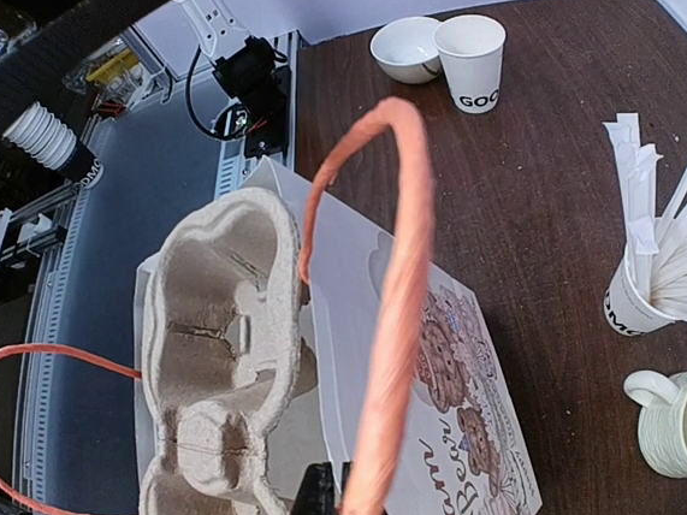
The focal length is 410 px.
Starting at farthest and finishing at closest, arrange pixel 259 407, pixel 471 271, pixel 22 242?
pixel 22 242, pixel 471 271, pixel 259 407

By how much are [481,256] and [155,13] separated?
0.72m

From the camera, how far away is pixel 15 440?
517 mm

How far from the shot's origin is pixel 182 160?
25.32 inches

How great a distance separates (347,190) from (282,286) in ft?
1.26

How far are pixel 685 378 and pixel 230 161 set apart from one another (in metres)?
0.63

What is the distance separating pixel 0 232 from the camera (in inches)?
29.42

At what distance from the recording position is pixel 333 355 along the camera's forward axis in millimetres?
126

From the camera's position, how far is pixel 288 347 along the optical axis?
13.0cm

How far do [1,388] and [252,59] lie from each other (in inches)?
30.25

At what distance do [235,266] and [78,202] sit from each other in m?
0.72

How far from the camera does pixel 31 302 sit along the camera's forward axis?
0.64 metres

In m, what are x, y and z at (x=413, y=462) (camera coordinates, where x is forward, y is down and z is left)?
(0.134, 0.074, -0.025)

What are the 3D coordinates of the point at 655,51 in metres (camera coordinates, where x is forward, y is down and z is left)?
(0.459, -0.329, -0.494)

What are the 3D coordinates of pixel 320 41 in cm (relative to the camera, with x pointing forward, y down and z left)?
(73.6, -43.0, 4.4)

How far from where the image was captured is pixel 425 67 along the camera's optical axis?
49.8 cm

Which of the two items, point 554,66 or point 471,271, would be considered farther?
point 554,66

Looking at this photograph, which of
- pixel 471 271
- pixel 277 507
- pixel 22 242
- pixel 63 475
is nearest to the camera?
pixel 277 507

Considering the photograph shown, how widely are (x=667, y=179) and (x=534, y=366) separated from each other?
0.29 metres

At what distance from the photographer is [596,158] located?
0.42 m

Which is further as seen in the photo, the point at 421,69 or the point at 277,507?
the point at 421,69

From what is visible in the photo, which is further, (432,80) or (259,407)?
(432,80)

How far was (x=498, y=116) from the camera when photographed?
491mm
